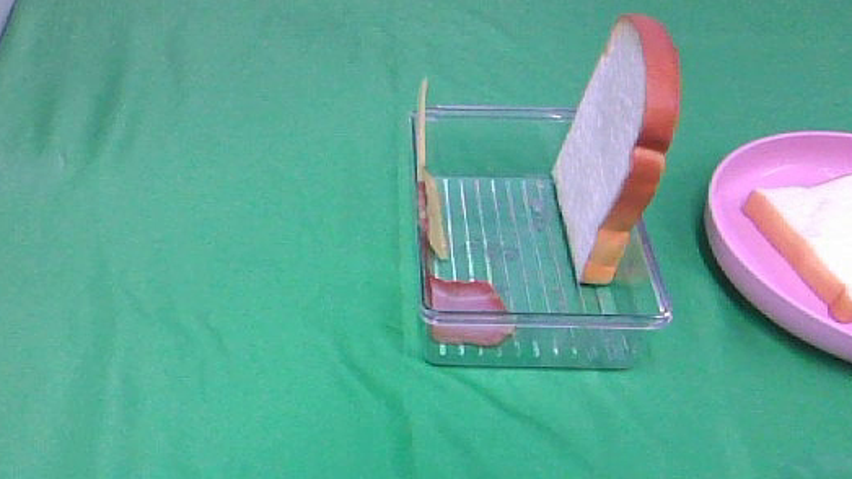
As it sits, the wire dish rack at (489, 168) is 4.3 cm tall.
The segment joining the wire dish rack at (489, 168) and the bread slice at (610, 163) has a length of 12.3 cm.
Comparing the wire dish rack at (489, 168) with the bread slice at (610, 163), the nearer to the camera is the bread slice.
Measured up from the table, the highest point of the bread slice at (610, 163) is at 13.7 cm.
